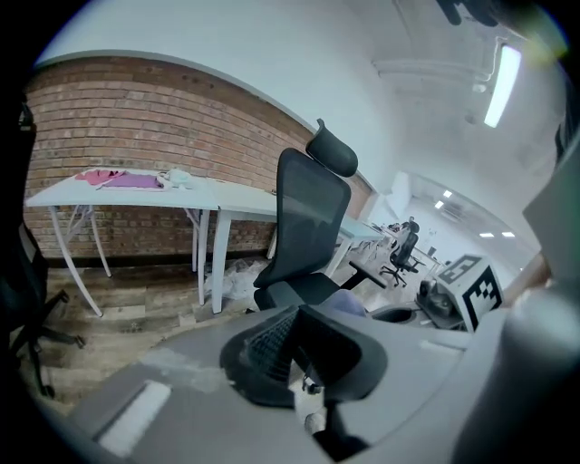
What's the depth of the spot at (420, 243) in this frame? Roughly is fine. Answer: Roughly 385 centimetres.
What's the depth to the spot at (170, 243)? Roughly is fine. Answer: Roughly 87 centimetres.
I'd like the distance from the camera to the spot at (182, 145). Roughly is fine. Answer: Roughly 62 centimetres.
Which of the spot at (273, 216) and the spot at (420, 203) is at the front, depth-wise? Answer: The spot at (273, 216).
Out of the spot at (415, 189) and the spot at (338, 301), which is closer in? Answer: The spot at (338, 301).
